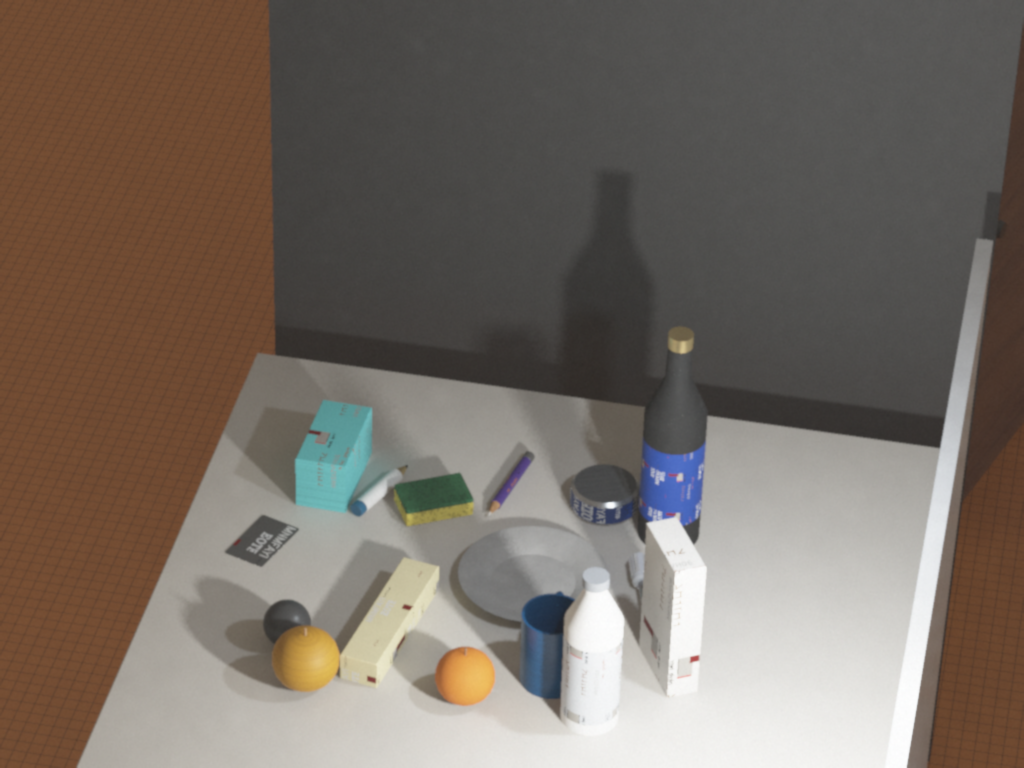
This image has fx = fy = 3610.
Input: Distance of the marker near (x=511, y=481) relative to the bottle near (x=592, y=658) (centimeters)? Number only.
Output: 47
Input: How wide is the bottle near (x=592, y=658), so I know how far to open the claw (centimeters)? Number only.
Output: 7
